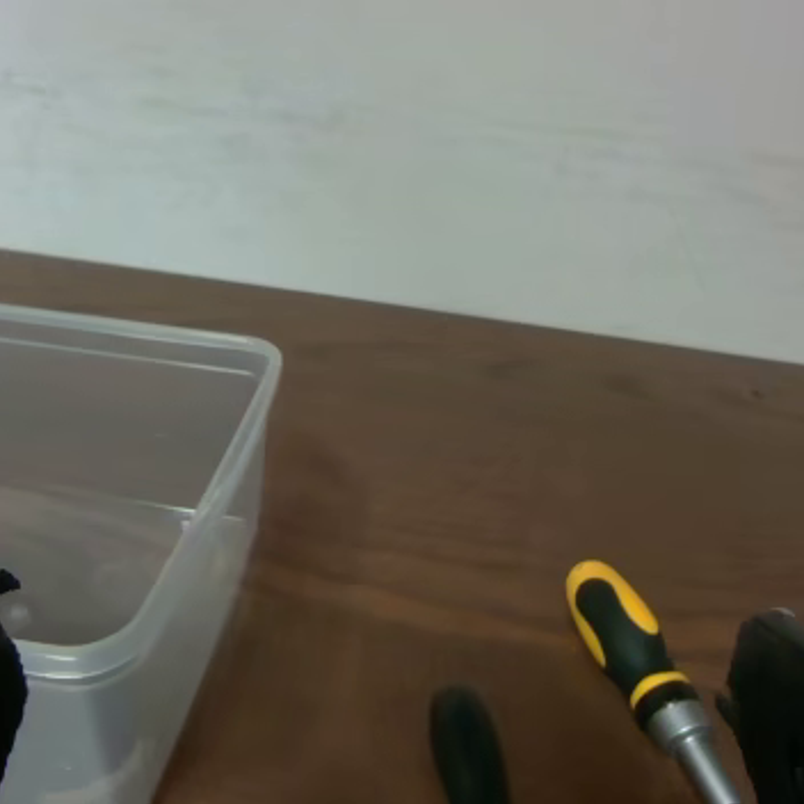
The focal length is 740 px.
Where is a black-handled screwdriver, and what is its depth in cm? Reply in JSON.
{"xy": [467, 754], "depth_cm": 26.6}
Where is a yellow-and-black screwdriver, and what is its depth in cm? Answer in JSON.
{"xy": [638, 652], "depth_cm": 29.1}
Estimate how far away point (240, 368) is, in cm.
32.5
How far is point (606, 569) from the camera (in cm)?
32.5
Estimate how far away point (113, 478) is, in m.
0.36
